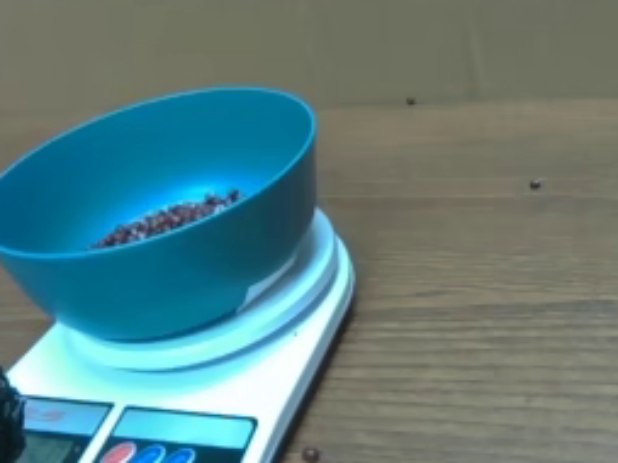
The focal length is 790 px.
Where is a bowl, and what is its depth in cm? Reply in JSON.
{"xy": [203, 142], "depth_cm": 46.9}
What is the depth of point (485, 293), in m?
0.422
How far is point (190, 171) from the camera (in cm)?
47.1
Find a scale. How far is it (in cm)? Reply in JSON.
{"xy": [159, 415], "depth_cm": 34.5}
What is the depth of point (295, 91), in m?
0.704
